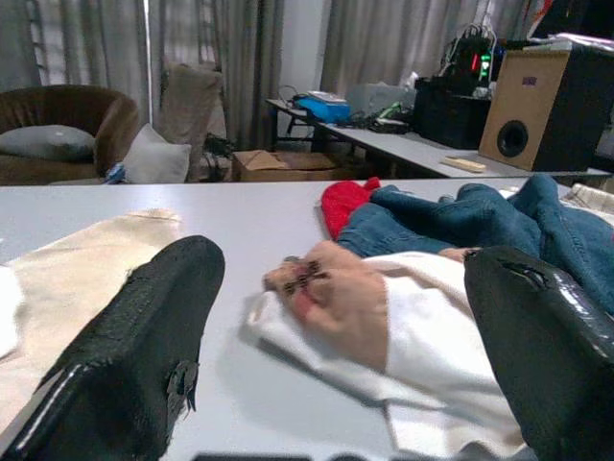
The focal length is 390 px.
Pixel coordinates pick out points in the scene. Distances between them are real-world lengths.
Euclidean distance the spot at (583,392) to the spot at (349,321):
230 mm
viewer distance to the spot at (349,321):
288 mm
spatial distance the spot at (177,251) to the spot at (572,324):
77 mm
farther target (the spot at (572,324), the spot at (177,251)):
the spot at (177,251)
Euclidean the spot at (424,292)–the spot at (342,361):
86 mm
depth offset the spot at (424,292) relative to the spot at (583,392):
251 mm
the spot at (216,381) range from camera:
299 mm
